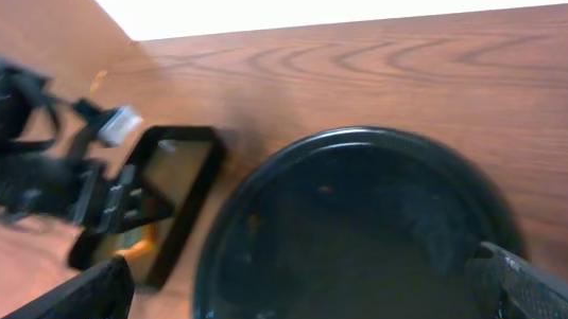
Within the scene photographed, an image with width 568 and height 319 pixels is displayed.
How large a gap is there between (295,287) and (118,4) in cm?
82.8

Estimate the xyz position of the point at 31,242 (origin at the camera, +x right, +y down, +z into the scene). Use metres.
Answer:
(-0.492, 0.161, 0.679)

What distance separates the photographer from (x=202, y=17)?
77.3cm

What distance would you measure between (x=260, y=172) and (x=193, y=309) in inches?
7.55

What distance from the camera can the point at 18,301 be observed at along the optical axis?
59.7 cm

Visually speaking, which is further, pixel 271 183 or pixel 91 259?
pixel 91 259

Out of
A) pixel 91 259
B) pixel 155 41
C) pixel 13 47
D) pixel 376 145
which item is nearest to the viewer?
pixel 376 145

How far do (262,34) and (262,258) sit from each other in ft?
1.64

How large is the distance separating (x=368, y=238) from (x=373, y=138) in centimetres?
13.4

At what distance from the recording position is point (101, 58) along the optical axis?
3.158 ft

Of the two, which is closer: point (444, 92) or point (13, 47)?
point (444, 92)

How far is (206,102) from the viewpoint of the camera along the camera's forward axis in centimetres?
68.7

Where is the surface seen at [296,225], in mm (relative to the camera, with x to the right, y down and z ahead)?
(16, 82, 434)

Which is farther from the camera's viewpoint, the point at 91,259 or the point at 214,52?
the point at 214,52

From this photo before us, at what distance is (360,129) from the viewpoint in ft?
1.50

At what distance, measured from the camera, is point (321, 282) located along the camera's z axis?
1.251ft

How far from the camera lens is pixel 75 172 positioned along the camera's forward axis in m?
0.33

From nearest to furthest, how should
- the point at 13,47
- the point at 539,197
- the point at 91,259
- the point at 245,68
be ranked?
1. the point at 539,197
2. the point at 91,259
3. the point at 245,68
4. the point at 13,47

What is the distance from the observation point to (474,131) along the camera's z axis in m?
0.41

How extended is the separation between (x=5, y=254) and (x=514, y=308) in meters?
0.88

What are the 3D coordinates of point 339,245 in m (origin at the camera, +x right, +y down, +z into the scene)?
(0.063, 0.098, 0.395)

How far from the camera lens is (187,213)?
503 mm

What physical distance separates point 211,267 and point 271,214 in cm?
10.1
